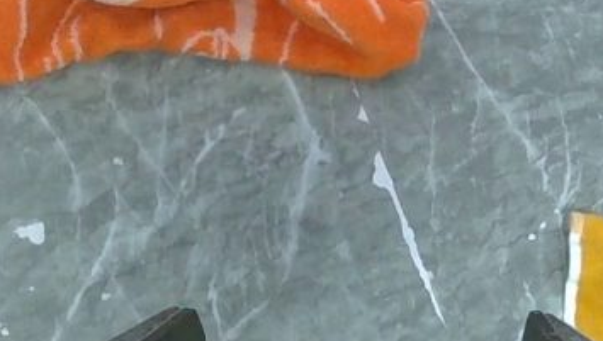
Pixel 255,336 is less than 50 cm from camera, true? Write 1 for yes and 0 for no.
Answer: 1
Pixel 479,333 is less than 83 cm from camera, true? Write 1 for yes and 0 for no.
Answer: 1
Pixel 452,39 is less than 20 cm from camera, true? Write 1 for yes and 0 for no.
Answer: 0
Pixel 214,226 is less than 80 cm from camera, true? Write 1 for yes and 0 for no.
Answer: 1
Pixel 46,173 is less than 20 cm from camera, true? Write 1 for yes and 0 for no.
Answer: 0
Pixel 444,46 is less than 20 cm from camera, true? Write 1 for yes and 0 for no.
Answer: 0
